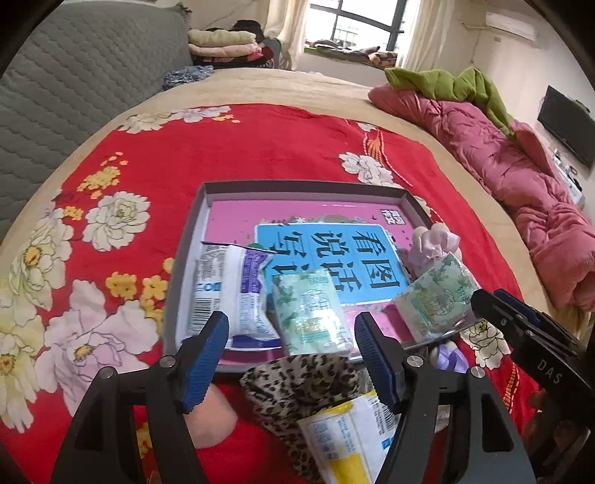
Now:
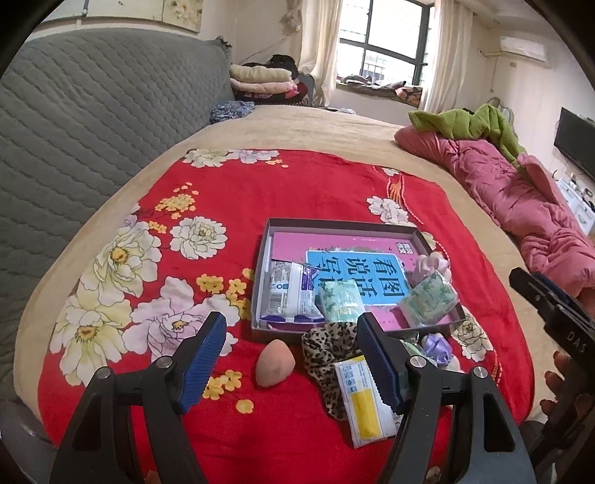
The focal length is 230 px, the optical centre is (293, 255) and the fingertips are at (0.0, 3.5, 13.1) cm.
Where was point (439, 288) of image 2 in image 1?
[457, 280]
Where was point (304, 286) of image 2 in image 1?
[244, 287]
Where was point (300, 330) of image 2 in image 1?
[242, 360]
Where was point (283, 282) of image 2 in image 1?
[215, 279]
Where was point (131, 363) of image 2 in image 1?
[47, 405]
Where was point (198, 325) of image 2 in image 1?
[103, 353]
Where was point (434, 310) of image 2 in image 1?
[449, 313]
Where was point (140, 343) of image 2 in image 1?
[50, 377]
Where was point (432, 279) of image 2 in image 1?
[445, 265]
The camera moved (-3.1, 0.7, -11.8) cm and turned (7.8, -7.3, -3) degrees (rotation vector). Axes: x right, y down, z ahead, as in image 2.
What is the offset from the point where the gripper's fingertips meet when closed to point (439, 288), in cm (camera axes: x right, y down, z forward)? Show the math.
In image 1: (457, 280)
Lens distortion: large, but it mostly cancels out here
With the camera's turn undone = (457, 280) rotated by (-7.8, 7.3, 3) degrees = (509, 328)
Shift in x = 509 - 439 = 70 px
Pixels from centre = 509 - 293 = 216 px
Depth = (focal length * move right - pixels from centre * move ahead) / shift = (230 * (-3.1) - 216 * (-11.8)) / 70 = (-713 - (-2548.8)) / 70 = 1835.8 / 70 = 26.2 cm
Right of the camera ~ 19.6 cm
Down from the camera ~ 4.4 cm
Offset = (right, down, depth) - fingertips = (19.6, 4.4, 26.2) - (0.0, 3.5, 13.1) = (19.6, 0.9, 13.1) cm
Between the fingers? no
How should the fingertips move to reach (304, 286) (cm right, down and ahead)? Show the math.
In image 1: (244, 287)
Lens distortion: small
With the camera's turn undone = (244, 287) rotated by (-7.8, 7.3, 3) degrees = (271, 317)
Shift in x = 271 - 304 = -33 px
Pixels from centre = 271 - 293 = -22 px
Depth = (focal length * move right - pixels from centre * move ahead) / shift = (230 * (-3.1) - (-22) * (-11.8)) / (-33) = (-713 - 259.6) / (-33) = -972.6 / (-33) = 29.5 cm
Right of the camera ~ 1.3 cm
Down from the camera ~ 4.1 cm
Offset = (right, down, depth) - fingertips = (1.3, 4.1, 29.5) - (0.0, 3.5, 13.1) = (1.3, 0.6, 16.4) cm
Between the fingers? no
